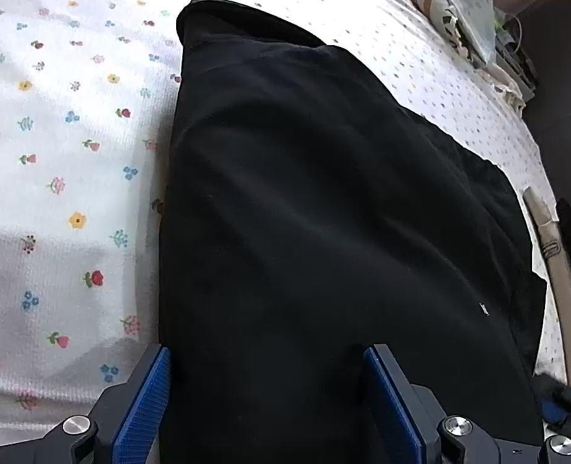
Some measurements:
- Give me the depth of the black garment near [324, 223].
- 14.6 centimeters
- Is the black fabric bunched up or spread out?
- It is mostly spread out, with some soft wrinkles.
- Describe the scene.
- A large piece of black fabric, which looks like a garment, lies on a white surface printed with small colourful flowers. Parts of a blue and black gripper show along the bottom edge, and a few partly visible items sit toward the upper right.
- What distance separates the point near [454, 1] from the camera?
- 58.2 centimeters
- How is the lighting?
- Bright enough to see clearly, with soft shadows.
